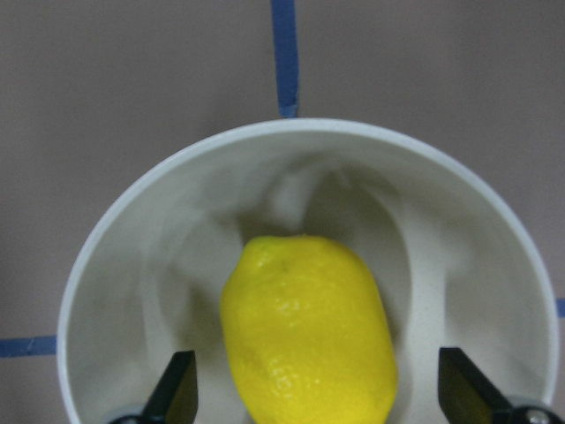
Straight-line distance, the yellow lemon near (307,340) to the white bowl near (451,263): 8 centimetres.
